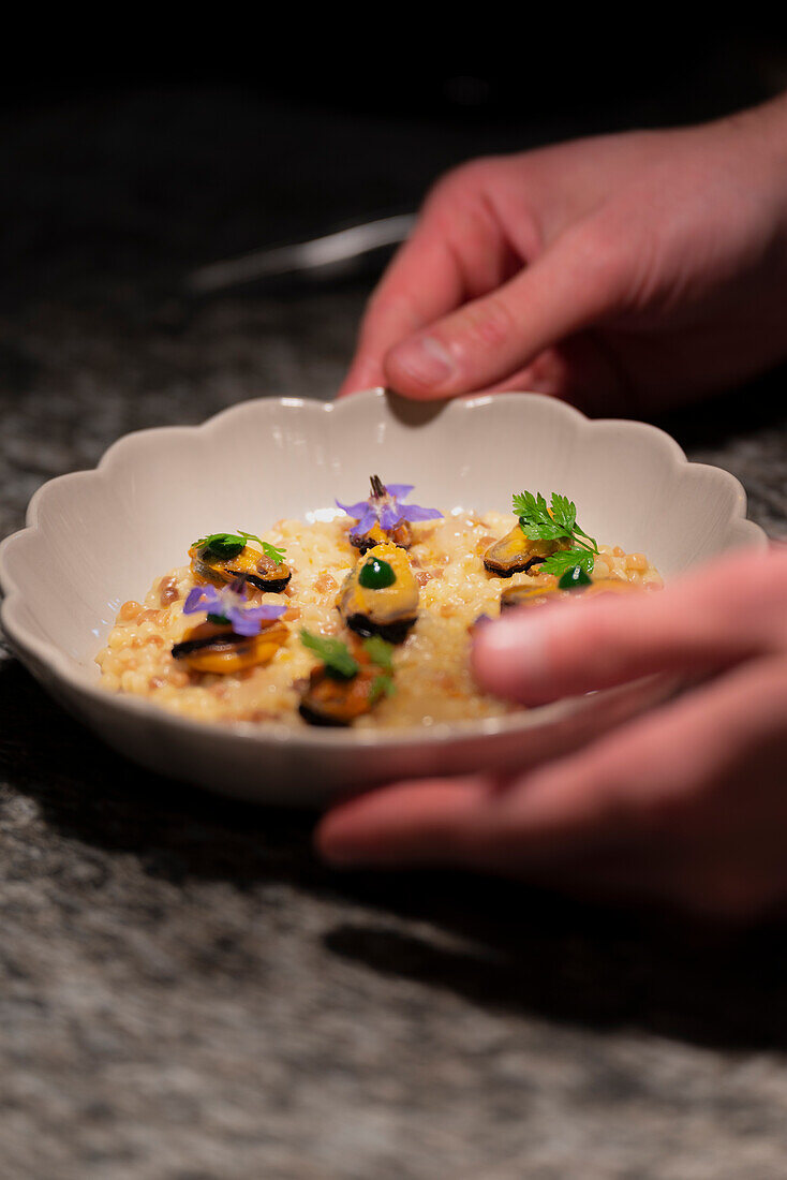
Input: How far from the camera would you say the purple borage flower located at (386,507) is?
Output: about 16.5 in
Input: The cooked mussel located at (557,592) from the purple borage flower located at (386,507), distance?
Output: about 2.4 in
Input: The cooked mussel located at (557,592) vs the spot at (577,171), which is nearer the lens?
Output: the cooked mussel located at (557,592)
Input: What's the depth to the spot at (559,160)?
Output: about 20.4 in
